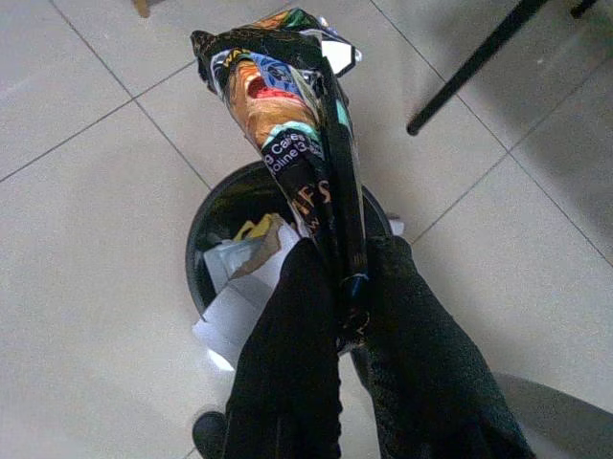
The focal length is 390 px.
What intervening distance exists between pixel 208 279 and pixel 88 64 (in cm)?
50.7

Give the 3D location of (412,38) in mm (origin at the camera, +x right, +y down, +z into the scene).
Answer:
(215, -397, 806)

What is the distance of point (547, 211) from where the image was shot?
0.805 m

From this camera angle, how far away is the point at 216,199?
0.432m

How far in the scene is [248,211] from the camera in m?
0.512

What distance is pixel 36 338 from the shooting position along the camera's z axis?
0.594 m

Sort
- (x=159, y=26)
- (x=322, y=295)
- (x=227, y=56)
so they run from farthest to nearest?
(x=159, y=26), (x=227, y=56), (x=322, y=295)

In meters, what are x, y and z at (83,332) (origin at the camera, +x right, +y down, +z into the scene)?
(-0.356, 0.164, 0.605)

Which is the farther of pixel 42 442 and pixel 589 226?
pixel 589 226

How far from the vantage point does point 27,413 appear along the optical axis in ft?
1.885

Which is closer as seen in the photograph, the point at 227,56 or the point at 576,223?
the point at 227,56

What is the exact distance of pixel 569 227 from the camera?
80.7 centimetres

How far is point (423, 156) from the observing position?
2.519 ft

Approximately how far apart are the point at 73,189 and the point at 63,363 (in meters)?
0.280

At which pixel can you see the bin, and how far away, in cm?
[206,220], 44.1 cm

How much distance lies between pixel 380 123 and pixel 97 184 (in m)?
0.527

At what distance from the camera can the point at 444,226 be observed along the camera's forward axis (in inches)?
29.57

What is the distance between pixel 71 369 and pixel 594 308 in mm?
964

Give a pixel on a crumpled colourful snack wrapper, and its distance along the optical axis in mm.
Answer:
(288, 125), 91 mm
